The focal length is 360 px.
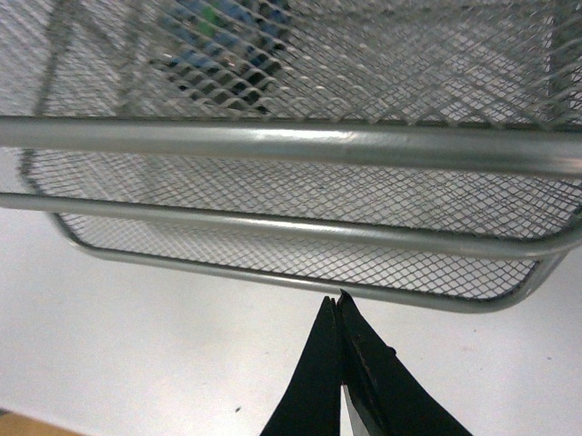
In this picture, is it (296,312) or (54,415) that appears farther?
(54,415)

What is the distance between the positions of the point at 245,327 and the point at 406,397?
0.532 ft

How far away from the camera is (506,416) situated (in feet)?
0.572

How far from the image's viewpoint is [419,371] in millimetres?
186

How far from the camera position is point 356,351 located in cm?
7.7

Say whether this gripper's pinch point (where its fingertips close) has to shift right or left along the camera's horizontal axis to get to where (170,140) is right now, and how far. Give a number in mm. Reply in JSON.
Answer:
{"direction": "left", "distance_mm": 40}

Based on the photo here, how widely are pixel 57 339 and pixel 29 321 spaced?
3.0cm

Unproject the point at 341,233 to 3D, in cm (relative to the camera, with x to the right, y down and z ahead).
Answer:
(1.6, 0.4, 11.9)

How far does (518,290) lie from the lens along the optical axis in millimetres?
163

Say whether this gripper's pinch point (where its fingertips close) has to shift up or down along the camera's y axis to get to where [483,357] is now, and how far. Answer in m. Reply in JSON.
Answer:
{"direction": "down", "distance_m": 0.045}

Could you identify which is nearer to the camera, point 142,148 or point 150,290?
point 142,148

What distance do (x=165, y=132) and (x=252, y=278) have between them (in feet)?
0.397

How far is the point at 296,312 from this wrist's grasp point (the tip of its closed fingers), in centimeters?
11.2

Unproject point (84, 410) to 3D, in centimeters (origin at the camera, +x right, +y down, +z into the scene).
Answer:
(-13.9, 12.6, 24.1)

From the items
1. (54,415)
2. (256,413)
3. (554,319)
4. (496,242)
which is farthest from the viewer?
(54,415)

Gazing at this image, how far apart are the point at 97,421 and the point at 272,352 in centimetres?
13.2

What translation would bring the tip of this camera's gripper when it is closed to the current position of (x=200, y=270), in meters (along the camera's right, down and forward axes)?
(-0.058, 0.004, 0.101)

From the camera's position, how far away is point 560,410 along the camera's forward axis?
169 mm

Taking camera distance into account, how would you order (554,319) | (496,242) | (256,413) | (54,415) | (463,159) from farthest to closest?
(54,415) > (256,413) > (554,319) > (496,242) > (463,159)

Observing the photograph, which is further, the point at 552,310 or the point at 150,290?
the point at 150,290

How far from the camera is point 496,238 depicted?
0.351 feet

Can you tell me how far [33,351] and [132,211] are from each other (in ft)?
0.641

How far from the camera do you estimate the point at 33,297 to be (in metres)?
0.266

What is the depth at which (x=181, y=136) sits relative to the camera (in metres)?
0.096

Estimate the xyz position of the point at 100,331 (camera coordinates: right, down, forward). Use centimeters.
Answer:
(-13.1, 7.4, 24.6)

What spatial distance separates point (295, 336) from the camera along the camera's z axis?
207 mm

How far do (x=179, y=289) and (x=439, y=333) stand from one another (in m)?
0.156
